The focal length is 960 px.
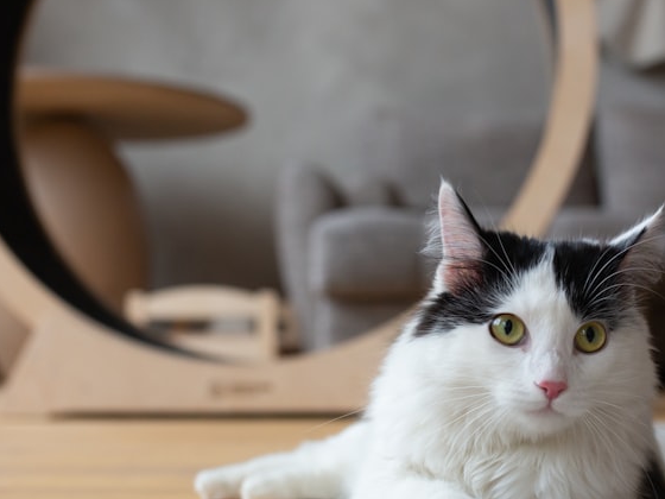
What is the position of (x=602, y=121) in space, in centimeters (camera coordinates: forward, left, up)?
(367, -105, 50)

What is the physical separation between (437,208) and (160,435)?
1107 mm

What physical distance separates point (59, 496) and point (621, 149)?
280 cm

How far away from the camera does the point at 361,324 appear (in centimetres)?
270

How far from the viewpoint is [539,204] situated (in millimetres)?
1869

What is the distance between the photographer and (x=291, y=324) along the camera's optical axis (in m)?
3.32

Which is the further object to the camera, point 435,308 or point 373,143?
point 373,143

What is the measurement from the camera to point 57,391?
6.78 ft

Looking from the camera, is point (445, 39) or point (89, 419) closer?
point (89, 419)

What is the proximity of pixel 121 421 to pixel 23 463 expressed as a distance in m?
0.52

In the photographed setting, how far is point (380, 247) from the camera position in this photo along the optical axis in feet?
8.61

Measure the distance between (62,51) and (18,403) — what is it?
242 cm

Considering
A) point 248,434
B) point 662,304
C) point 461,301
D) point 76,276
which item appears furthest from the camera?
point 662,304

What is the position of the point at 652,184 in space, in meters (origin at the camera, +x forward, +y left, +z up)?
(3.46, -1.18, 0.24)

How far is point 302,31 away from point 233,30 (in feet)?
0.95

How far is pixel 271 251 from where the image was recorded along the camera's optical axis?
4045mm

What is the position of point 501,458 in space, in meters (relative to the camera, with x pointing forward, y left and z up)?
(0.83, -0.15, -0.18)

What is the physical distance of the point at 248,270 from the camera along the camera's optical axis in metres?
4.03

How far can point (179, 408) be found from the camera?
2031 millimetres

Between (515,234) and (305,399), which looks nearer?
(515,234)

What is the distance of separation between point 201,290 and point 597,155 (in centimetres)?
162

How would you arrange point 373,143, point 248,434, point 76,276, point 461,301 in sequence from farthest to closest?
point 373,143 → point 76,276 → point 248,434 → point 461,301

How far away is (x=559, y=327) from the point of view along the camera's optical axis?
0.79 metres
